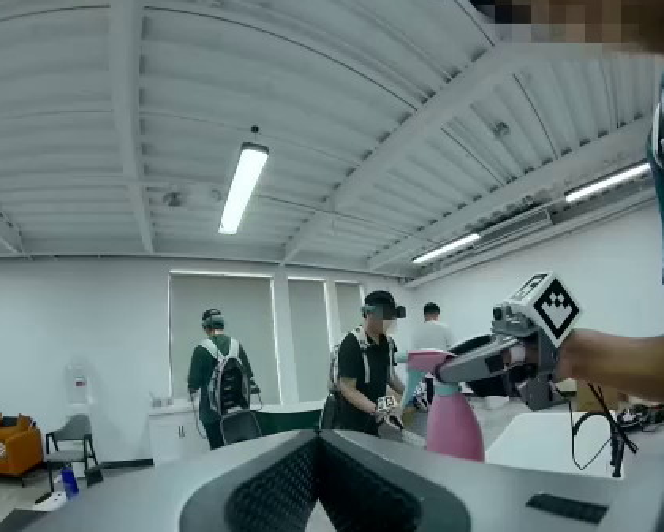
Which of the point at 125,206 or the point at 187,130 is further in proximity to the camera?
the point at 125,206

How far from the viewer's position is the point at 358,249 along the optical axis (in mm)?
4300

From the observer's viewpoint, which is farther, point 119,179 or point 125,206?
point 125,206

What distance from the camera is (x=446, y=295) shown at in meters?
4.882

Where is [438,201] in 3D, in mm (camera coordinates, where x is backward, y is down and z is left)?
(-3099, -892, -1424)

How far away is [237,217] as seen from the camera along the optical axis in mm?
2262

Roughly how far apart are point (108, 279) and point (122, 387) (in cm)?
145.0

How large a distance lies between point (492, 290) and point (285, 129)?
14.557 ft

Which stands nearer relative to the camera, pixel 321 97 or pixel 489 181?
pixel 321 97

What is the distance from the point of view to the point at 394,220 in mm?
3503

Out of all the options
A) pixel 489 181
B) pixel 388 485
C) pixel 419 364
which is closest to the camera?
pixel 388 485

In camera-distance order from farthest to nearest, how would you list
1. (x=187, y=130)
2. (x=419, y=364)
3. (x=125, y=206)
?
(x=125, y=206) > (x=187, y=130) > (x=419, y=364)

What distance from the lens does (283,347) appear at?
3.565 metres

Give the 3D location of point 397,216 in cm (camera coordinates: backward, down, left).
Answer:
(-339.5, -72.6, -93.2)

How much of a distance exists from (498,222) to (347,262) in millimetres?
2784

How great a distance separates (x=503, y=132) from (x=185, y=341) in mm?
4402

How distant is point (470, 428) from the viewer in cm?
22.5

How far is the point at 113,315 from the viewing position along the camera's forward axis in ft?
7.855

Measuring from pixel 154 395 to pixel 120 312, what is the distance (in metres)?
1.181

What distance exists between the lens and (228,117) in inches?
63.47

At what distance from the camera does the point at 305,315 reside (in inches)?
157.72

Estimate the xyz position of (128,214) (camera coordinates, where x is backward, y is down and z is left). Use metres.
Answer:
(-2.252, -0.682, 2.293)

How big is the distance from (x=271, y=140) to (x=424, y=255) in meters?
3.123
